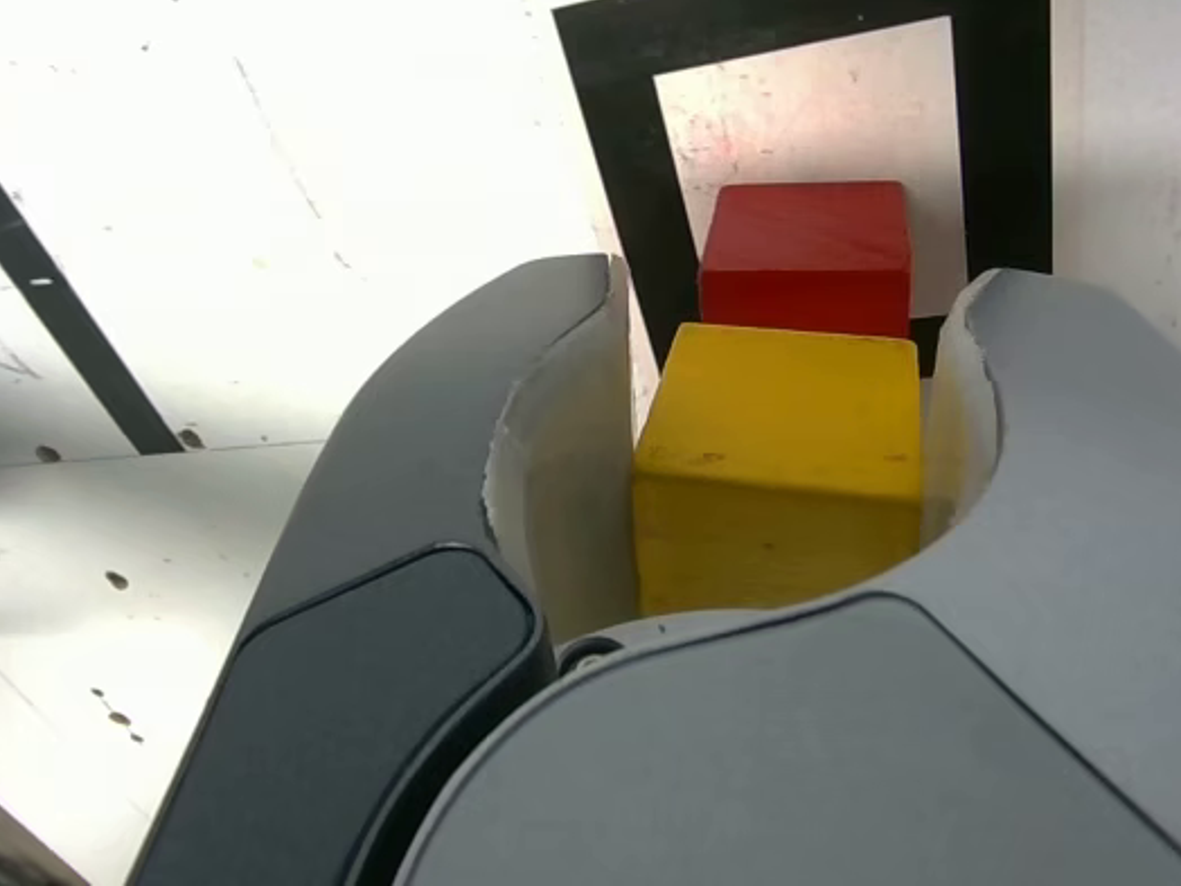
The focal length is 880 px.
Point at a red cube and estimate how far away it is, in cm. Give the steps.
Location: (810, 255)
Edges: (704, 259), (911, 259)
Apparent span = 911 - 704 = 207 px
True span: about 4.0 cm
Depth = focal length * true span / apparent span = 880 * 4.0 / 207 = 17.0 cm
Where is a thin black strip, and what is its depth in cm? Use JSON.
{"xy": [23, 255], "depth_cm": 25.7}
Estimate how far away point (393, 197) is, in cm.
22.1
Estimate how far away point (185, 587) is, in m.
0.341
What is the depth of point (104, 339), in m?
0.270
